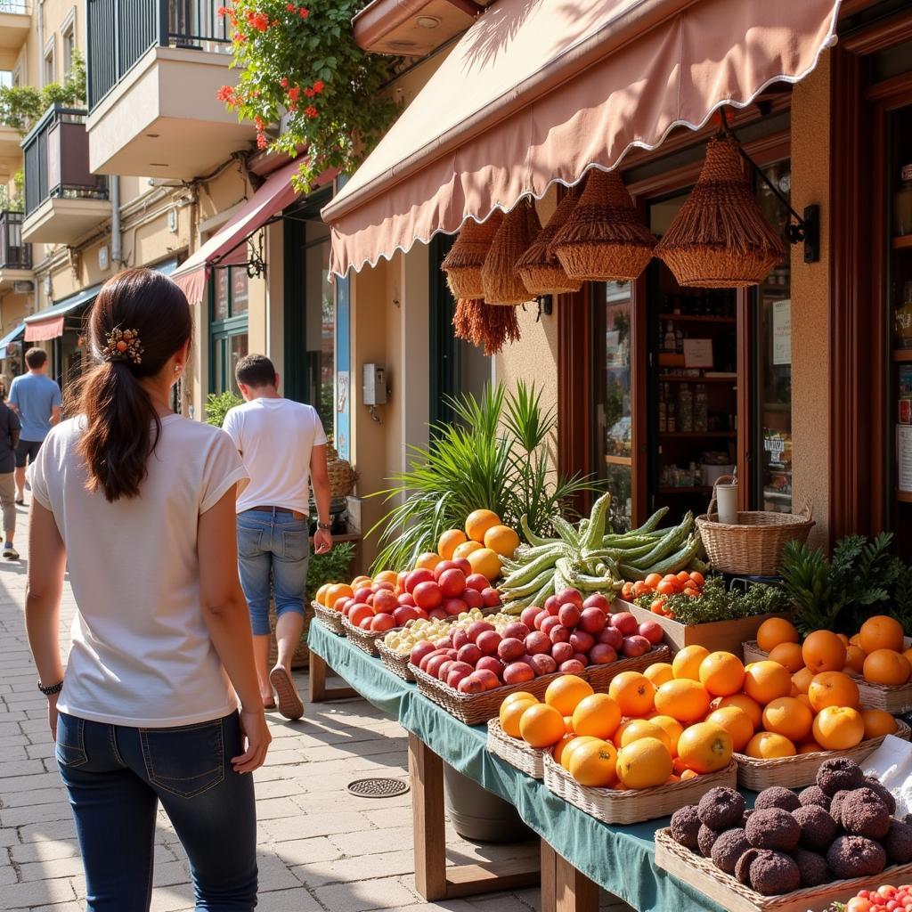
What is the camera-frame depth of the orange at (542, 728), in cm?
316.8
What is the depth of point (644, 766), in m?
2.811
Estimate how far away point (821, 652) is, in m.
3.494
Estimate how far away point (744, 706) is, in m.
3.201
